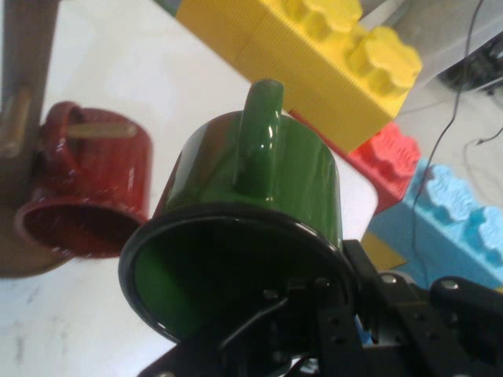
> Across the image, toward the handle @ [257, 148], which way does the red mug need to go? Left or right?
right
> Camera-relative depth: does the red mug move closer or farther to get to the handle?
closer
